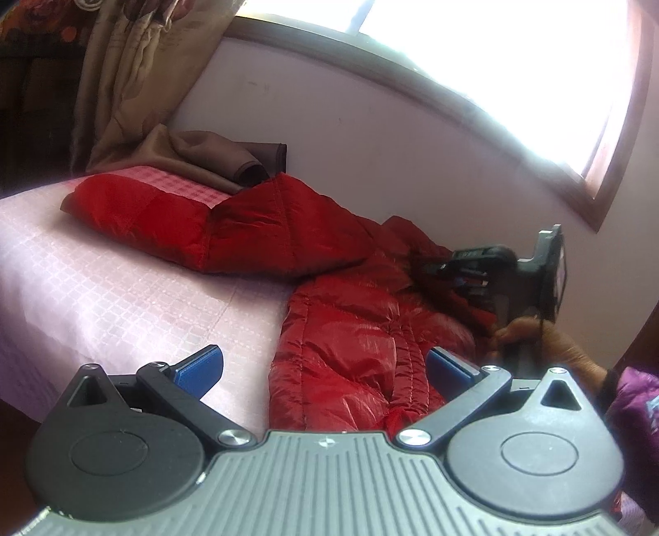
How far back from the lens is the brown curtain at (x=124, y=83)? I need it in inches. Just the number. 20.0
Does pixel (x=560, y=219) appear deeper in the image than the bed at (x=103, y=280)? Yes or no? yes
closer to camera: pixel (x=535, y=440) or pixel (x=325, y=400)? pixel (x=535, y=440)
